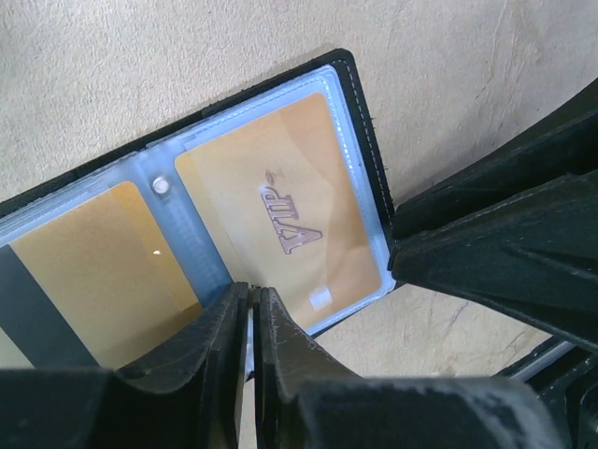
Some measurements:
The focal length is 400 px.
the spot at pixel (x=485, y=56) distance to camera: 18.2 centimetres
